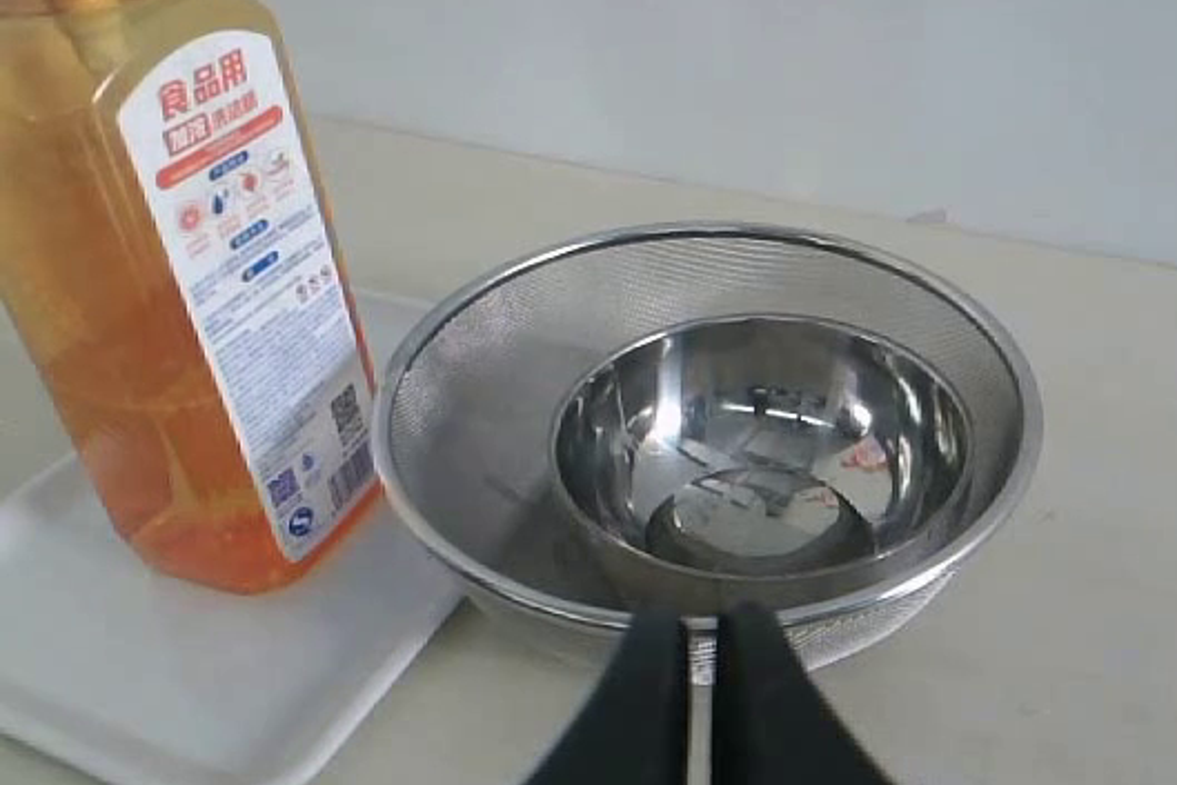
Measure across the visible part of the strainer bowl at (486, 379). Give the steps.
Real span: about 20.3 cm
Edge pixels: (383, 381), (1011, 509)
Span in pixels = sqrt((1011 - 383)^2 + (509 - 381)^2) = 641 px
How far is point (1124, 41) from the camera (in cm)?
53.8
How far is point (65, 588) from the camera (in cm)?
40.3
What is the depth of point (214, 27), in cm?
30.4
